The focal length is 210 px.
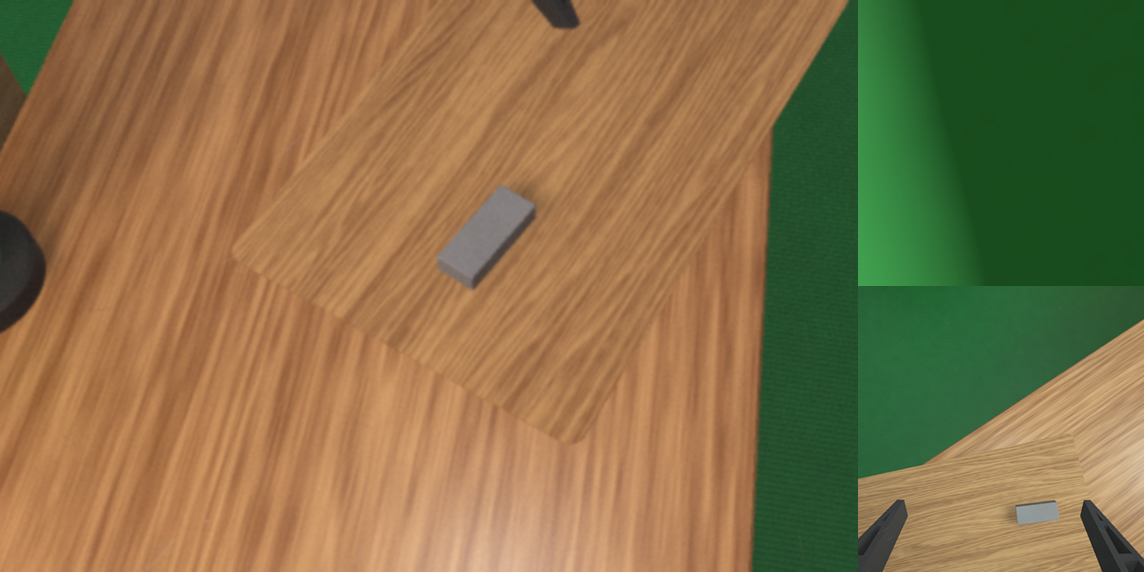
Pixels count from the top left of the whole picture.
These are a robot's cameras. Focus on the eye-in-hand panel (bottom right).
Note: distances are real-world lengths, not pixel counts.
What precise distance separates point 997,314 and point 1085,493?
125.5 cm

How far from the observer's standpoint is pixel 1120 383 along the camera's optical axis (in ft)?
1.258

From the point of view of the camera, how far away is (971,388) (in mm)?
1237

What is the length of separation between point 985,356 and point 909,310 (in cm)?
55.8

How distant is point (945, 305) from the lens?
1.321 m

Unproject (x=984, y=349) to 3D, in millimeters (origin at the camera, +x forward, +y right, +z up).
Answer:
(1270, -96, 472)

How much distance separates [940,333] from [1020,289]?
1.856ft

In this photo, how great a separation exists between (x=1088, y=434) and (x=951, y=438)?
931mm

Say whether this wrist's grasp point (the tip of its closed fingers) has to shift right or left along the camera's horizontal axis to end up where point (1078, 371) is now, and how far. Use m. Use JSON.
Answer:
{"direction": "right", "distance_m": 0.145}

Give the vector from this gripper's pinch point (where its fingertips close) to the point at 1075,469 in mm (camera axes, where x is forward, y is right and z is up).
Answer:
(229, 130, -21)

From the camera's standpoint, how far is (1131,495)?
35.4 centimetres

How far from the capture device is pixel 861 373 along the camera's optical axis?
1268mm

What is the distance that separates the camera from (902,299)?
1334 millimetres

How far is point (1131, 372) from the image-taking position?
38.6cm

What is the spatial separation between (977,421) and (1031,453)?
0.864 meters

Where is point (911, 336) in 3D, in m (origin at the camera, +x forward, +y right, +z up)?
(1.296, -0.534, 0.557)

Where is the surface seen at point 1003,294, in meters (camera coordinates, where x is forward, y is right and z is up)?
(1.322, 0.014, 0.835)

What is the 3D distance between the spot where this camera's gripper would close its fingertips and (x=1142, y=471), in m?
0.334

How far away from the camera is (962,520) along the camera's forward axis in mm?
354

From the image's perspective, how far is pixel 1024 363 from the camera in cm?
125.1

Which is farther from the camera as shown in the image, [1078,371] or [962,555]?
[1078,371]

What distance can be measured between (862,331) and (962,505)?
1418 millimetres
